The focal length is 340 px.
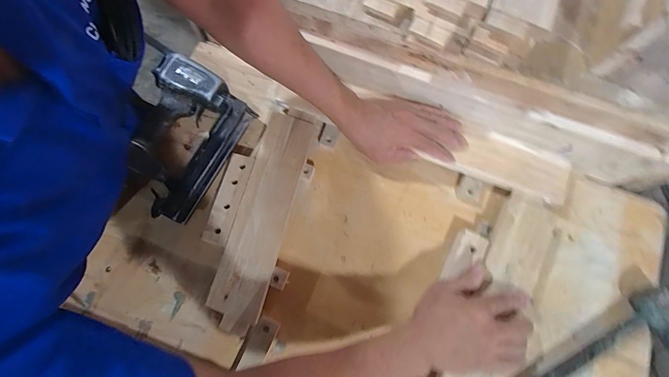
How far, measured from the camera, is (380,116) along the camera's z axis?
47.8 centimetres

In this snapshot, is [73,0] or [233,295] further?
[233,295]

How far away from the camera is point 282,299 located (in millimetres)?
492

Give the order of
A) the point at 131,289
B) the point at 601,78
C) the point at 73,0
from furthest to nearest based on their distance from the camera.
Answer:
1. the point at 131,289
2. the point at 601,78
3. the point at 73,0

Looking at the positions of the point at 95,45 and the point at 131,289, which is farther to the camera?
the point at 131,289

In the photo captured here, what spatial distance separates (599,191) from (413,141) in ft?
1.07

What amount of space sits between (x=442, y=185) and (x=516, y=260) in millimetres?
150

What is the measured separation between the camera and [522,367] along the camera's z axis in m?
0.45

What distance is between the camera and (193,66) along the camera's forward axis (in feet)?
1.74

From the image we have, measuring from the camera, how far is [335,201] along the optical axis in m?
0.53

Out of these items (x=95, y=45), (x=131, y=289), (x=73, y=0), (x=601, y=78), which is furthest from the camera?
(x=131, y=289)

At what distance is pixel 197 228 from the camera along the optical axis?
20.57 inches

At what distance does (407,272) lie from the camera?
50.7 centimetres

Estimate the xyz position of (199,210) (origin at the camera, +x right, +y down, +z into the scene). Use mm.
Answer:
(-214, 35, 531)

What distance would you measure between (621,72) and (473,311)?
0.36 m

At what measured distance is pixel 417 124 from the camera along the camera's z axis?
0.48 metres

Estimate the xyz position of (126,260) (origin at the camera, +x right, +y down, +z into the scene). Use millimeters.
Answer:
(-312, 108, 502)

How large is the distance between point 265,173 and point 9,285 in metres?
0.34

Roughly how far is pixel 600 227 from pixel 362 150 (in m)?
0.40

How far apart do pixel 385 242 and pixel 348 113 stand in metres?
0.20

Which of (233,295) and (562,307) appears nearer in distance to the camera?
(233,295)

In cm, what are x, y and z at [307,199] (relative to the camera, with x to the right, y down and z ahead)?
(-4.3, 1.7, 53.0)

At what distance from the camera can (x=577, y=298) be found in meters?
0.51
